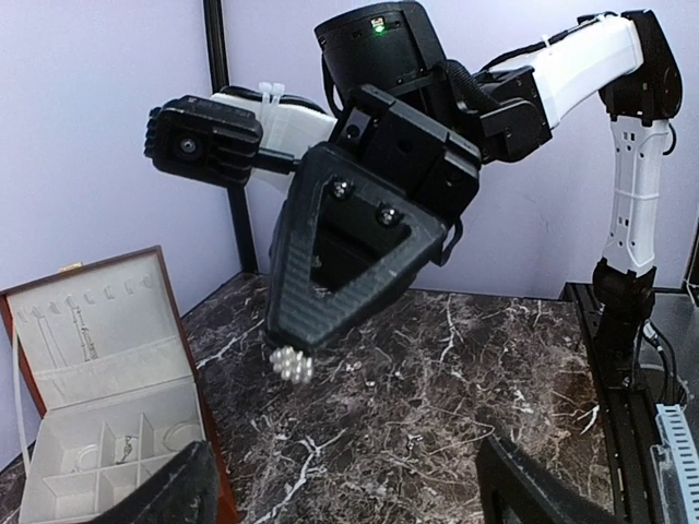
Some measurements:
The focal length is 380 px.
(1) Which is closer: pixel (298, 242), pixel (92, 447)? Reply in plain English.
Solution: The nearer one is pixel (298, 242).
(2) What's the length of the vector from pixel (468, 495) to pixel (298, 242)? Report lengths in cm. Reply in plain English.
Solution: 33.1 cm
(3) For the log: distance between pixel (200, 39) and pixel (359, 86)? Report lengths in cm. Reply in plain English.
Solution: The distance is about 73.7 cm.
